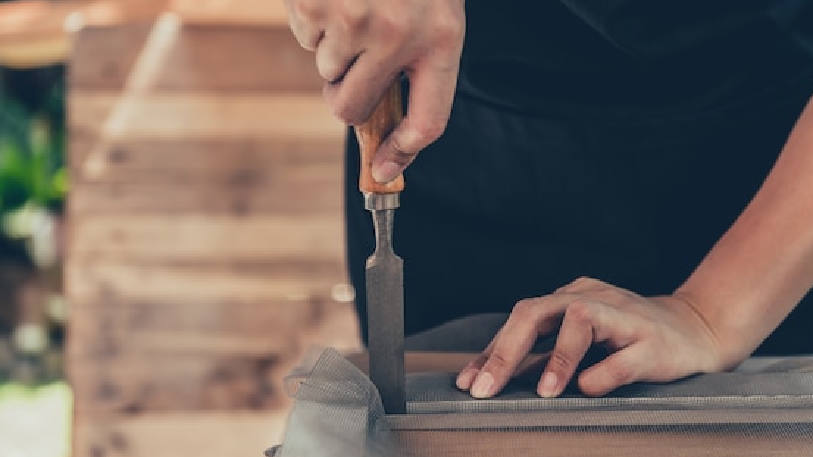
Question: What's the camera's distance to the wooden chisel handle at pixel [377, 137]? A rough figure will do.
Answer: 37 in.

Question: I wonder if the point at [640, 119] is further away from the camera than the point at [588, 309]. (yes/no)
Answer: Yes.

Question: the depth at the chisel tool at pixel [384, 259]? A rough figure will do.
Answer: 37 in.

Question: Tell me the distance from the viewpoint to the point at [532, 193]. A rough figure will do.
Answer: 49 in.

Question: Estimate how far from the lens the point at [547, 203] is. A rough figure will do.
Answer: 49 in.

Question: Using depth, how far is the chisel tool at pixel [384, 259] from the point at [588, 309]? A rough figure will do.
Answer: 6 in.

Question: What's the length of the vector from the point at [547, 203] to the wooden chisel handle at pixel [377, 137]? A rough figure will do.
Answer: 13 in.

